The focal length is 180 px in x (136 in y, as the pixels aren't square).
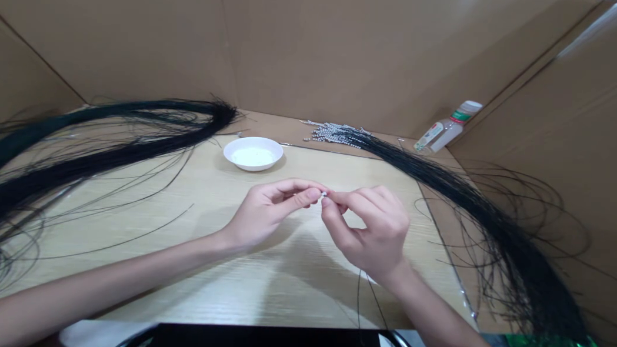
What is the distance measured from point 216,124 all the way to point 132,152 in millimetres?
191

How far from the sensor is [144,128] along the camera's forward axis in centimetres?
44.7

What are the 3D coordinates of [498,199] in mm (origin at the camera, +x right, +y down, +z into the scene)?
(446, 83, 411)

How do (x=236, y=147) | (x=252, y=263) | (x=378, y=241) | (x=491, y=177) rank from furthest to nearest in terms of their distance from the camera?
1. (x=491, y=177)
2. (x=236, y=147)
3. (x=252, y=263)
4. (x=378, y=241)

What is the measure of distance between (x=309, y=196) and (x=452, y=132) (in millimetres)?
539

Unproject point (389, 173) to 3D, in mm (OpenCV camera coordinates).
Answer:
(208, 0, 464)

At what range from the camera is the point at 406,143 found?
593 millimetres

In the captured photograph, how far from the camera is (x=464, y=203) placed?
1.345ft

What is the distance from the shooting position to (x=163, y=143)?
1.406 ft

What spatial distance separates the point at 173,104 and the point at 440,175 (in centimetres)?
77.8

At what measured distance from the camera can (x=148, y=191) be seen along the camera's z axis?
34.6cm

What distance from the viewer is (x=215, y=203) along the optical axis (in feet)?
1.13

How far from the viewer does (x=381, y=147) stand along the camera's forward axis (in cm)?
53.2

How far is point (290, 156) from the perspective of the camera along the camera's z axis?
466 mm

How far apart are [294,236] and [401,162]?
1.258 feet

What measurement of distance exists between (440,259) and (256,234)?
332 mm

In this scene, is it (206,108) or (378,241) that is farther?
(206,108)

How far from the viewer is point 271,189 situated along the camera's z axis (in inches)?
8.20

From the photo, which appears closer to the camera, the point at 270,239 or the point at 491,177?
the point at 270,239

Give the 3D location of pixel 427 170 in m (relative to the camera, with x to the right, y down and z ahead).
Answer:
(0.329, -0.011, 0.492)

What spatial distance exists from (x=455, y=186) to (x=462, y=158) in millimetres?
158

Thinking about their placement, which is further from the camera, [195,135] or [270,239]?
[195,135]

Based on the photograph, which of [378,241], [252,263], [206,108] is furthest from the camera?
[206,108]
